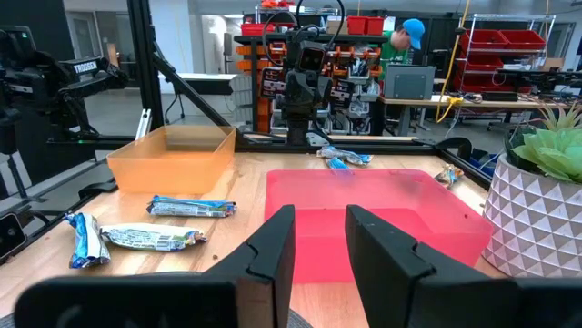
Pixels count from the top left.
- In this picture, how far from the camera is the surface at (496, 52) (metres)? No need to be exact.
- That's 3.95 m.
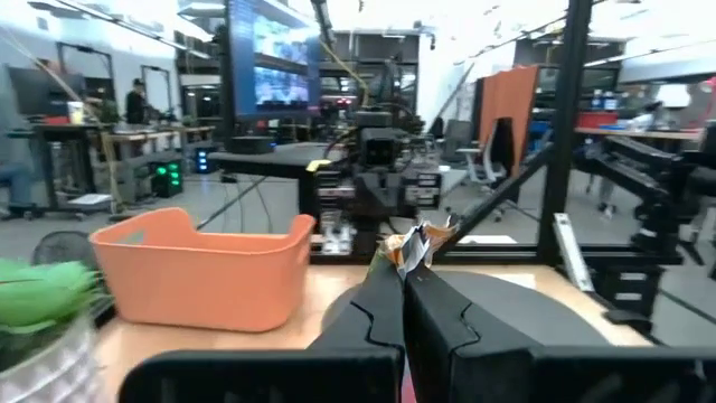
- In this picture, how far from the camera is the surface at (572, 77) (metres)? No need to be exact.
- That's 0.64 m.
